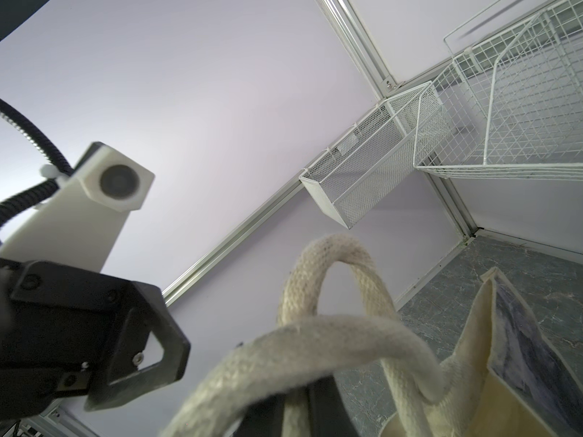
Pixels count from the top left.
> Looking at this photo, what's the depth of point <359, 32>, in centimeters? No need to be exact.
It's roughly 51 centimeters from the lens.
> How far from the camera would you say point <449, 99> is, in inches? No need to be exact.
About 17 inches.
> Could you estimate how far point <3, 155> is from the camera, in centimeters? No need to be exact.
Roughly 46 centimeters from the viewpoint.
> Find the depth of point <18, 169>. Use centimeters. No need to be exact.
That's 47 centimeters.
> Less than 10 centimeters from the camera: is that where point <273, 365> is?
yes
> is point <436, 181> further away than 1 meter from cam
no
